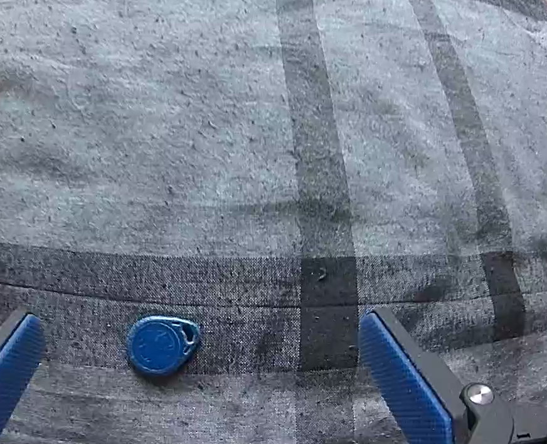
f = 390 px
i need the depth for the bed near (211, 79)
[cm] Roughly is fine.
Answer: I'd say 21 centimetres.
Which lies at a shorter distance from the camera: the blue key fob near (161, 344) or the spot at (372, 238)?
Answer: The blue key fob near (161, 344) is in front.
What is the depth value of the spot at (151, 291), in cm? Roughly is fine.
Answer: That's 17 centimetres.
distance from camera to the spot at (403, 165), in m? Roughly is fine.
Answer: That's 0.21 metres.
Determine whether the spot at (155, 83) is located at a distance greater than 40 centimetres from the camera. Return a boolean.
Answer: False
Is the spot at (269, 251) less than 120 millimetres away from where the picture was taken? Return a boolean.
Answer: False
